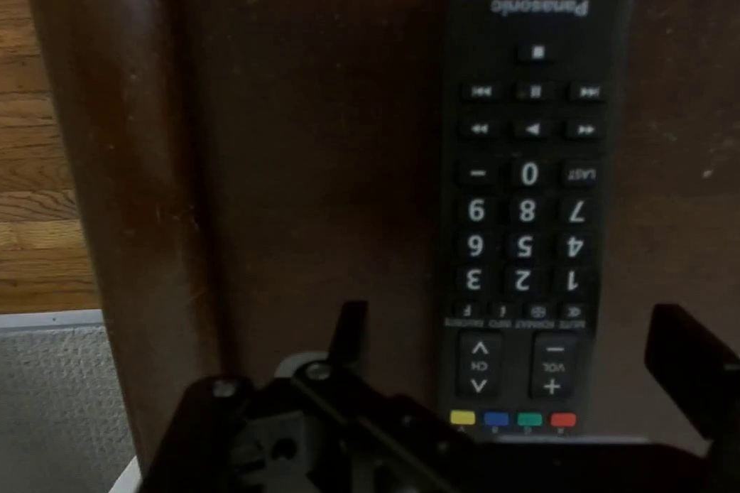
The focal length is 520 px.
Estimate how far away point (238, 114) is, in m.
0.187
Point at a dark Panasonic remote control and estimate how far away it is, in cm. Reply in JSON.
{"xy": [535, 52], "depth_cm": 14.0}
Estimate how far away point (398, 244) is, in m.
0.202
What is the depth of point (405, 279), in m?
0.207
